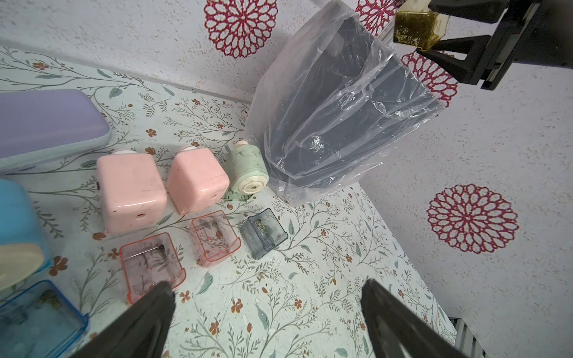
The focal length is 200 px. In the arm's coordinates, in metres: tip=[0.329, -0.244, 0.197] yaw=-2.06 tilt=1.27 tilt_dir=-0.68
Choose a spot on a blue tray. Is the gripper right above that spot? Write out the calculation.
Blue tray: pixel (42, 325)
Spot straight below the gripper: (181, 338)
Offset right in the picture ≈ -0.118 m
Offset up in the picture ≈ 0.002 m
Picture right, in the arm's axes = (cos(yaw), sin(yaw)) = (cos(-2.06), sin(-2.06)) = (-0.470, -0.883)
Picture up, in the arm's axes = (-sin(yaw), cos(yaw)) = (0.883, -0.470)
Move = offset right * picture right + offset up * picture up = -0.118 * (-0.470, -0.883) + 0.002 * (0.883, -0.470) = (0.057, 0.103) m
Goal = tip + move = (0.329, -0.244) + (0.057, 0.103) = (0.386, -0.141) m
Length of the move = sqrt(0.057^2 + 0.103^2) = 0.118 m
Lined up (within 0.02 m)? 0.118 >= 0.02, so no
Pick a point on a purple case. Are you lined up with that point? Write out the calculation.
Purple case: pixel (54, 126)
Spot straight below the gripper: (181, 338)
Offset right in the picture ≈ -0.199 m
Offset up in the picture ≈ 0.166 m
Picture right, in the arm's axes = (cos(yaw), sin(yaw)) = (cos(-2.06), sin(-2.06)) = (-0.470, -0.883)
Picture up, in the arm's axes = (-sin(yaw), cos(yaw)) = (0.883, -0.470)
Move = offset right * picture right + offset up * picture up = -0.199 * (-0.470, -0.883) + 0.166 * (0.883, -0.470) = (0.240, 0.098) m
Goal = tip + move = (0.329, -0.244) + (0.240, 0.098) = (0.569, -0.146) m
Length of the move = sqrt(0.240^2 + 0.098^2) = 0.259 m
Lined up (within 0.02 m)? 0.259 >= 0.02, so no
